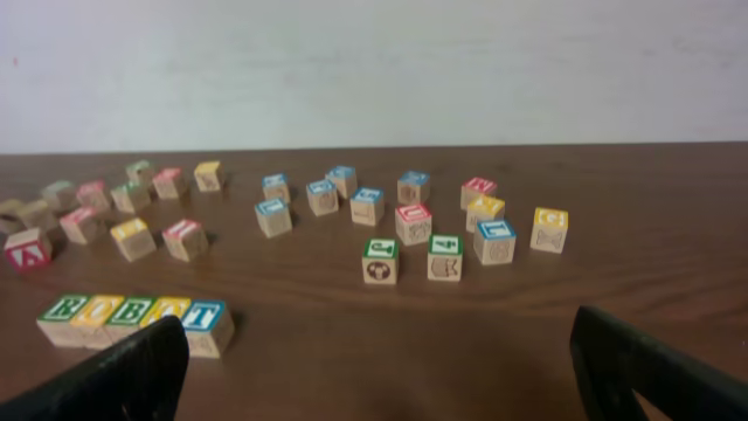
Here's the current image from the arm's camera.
1. To pick up the cube at [380, 250], how wide is it across? In mm, please. Tell me briefly.
Just about 31 mm.
2. Estimate the distance from the camera to the cube at [380, 250]. In mm, please. Tell me briefly.
Around 345 mm.
